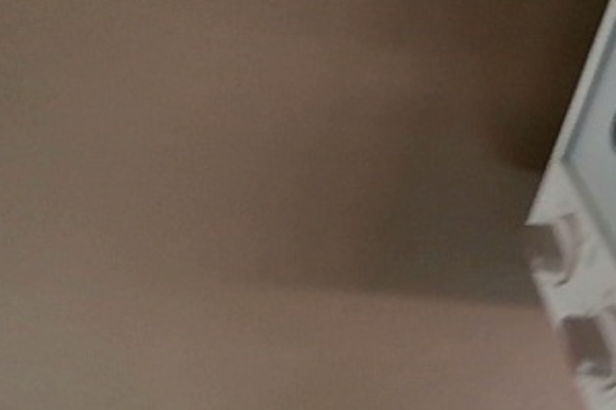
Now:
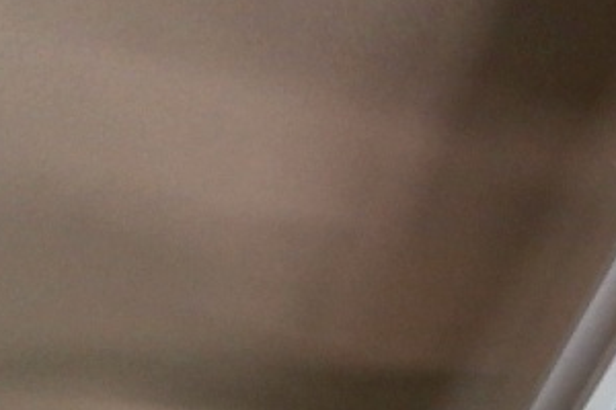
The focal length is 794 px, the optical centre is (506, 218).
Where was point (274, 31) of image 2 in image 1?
out of view
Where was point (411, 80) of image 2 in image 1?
out of view
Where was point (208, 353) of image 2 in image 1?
out of view
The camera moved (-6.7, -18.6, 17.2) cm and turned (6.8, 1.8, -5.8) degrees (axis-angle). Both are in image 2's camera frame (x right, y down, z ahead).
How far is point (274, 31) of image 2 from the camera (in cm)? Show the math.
Same point in image 1: out of view, so can't triangulate
Depth by eye ~ 13.5 cm
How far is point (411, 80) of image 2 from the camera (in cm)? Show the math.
Same point in image 1: out of view, so can't triangulate
Depth by eye ~ 14.5 cm
